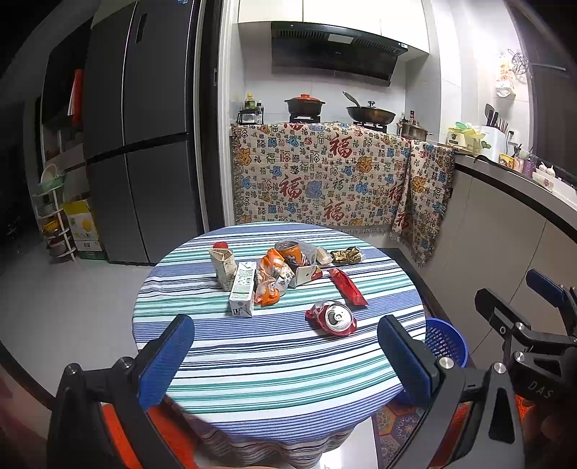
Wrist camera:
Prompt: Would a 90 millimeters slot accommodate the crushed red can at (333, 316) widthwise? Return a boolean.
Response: True

